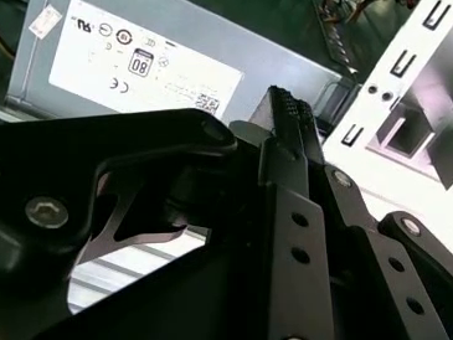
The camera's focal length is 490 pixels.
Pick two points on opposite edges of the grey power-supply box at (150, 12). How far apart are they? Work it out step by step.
Physical size ≈ 14.8 cm
Opposite edges: (28, 9), (318, 18)
Size in pixels = √((318 - 28)² + (18 - 9)²) = 290 px
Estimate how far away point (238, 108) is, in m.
0.23
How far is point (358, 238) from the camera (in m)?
0.10
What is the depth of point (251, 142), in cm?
13.1
